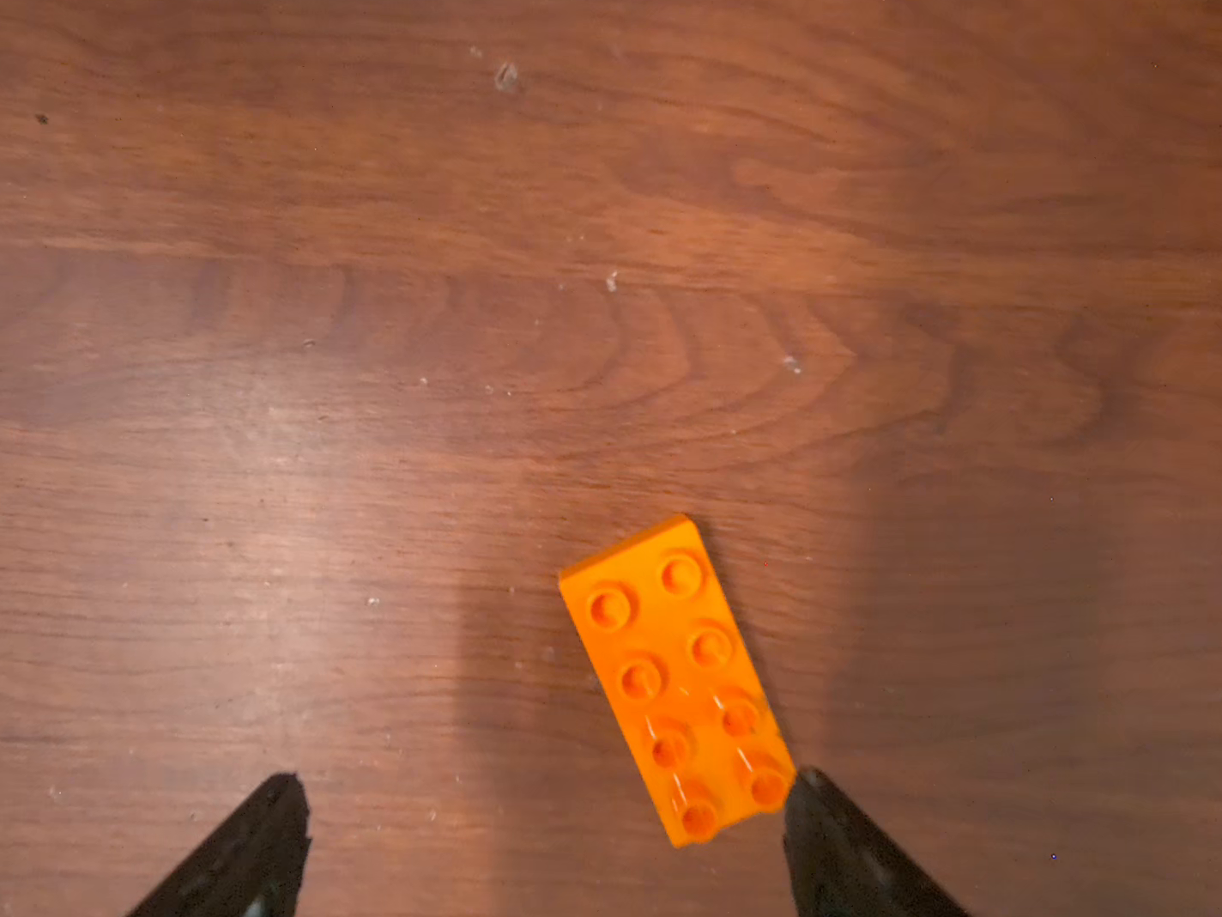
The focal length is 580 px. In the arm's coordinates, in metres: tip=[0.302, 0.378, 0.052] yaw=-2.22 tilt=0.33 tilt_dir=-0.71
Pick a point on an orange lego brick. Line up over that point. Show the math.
Orange lego brick: at (647, 604)
Spot straight below the gripper: (547, 678)
Offset right in the picture ≈ 0.021 m
Offset up in the picture ≈ 0.021 m
Picture right, in the arm's axes = (cos(yaw), sin(yaw)) = (cos(-2.22), sin(-2.22)) = (-0.605, -0.797)
Picture up, in the arm's axes = (-sin(yaw), cos(yaw)) = (0.797, -0.605)
Move = offset right × picture right + offset up × picture up = 0.021 × (-0.605, -0.797) + 0.021 × (0.797, -0.605) = (0.004, -0.029) m
New position = tip + move = (0.302, 0.378) + (0.004, -0.029) = (0.306, 0.349) m
Distance to move = √(0.004² + (-0.029)²) = 0.029 m
Lined up to begin with (within 0.02 m)? 0.029 ≥ 0.02, so no
